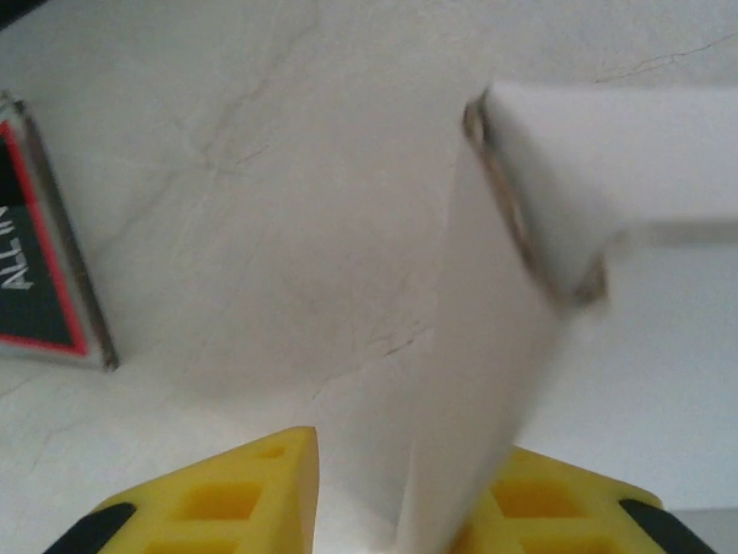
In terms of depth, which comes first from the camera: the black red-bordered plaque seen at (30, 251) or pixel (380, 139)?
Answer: The black red-bordered plaque seen at (30, 251).
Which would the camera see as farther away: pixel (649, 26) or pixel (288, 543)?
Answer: Pixel (649, 26).
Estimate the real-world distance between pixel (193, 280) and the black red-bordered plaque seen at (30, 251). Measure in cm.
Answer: 3.7cm.
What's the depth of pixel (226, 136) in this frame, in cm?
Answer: 12.7cm.
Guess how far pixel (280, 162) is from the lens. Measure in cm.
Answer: 13.0cm.
